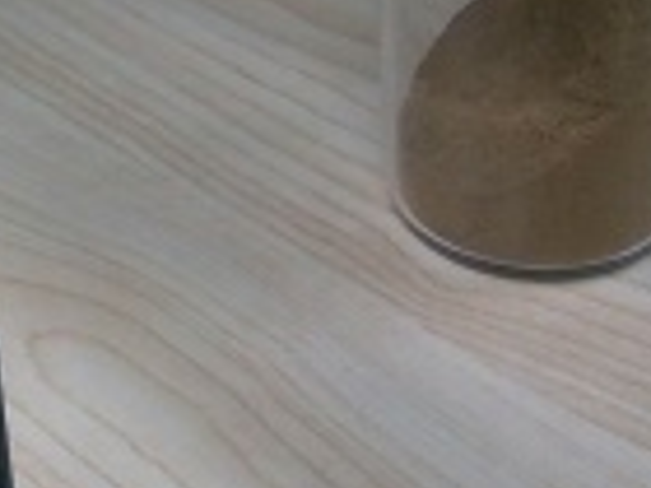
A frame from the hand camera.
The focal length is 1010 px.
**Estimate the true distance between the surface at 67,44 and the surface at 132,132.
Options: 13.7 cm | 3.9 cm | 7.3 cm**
3.9 cm

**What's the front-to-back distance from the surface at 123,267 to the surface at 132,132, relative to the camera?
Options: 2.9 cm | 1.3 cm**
2.9 cm

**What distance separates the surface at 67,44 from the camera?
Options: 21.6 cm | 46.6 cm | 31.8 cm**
21.6 cm

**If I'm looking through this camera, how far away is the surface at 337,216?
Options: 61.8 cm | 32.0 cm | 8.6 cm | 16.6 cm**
16.6 cm

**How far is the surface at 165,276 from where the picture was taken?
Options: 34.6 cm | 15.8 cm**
15.8 cm

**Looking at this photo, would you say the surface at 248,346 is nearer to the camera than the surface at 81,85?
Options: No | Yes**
Yes

